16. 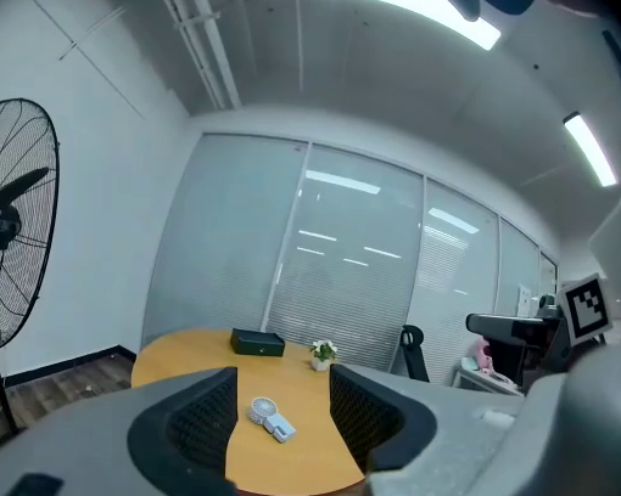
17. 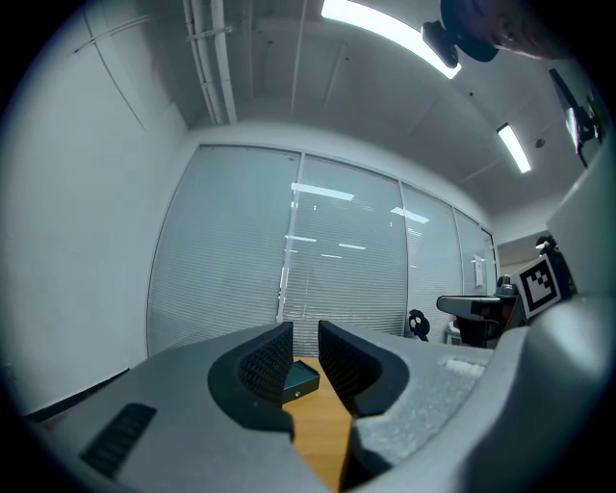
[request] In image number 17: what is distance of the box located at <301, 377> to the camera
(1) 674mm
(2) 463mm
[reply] 2
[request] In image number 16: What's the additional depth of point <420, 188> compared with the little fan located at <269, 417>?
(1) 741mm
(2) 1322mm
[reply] 2
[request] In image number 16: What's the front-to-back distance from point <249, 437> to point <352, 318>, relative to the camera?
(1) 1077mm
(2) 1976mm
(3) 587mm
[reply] 1
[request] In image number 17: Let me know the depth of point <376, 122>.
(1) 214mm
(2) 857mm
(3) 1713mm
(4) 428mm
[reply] 3
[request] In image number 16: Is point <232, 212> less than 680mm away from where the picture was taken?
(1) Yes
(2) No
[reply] 2
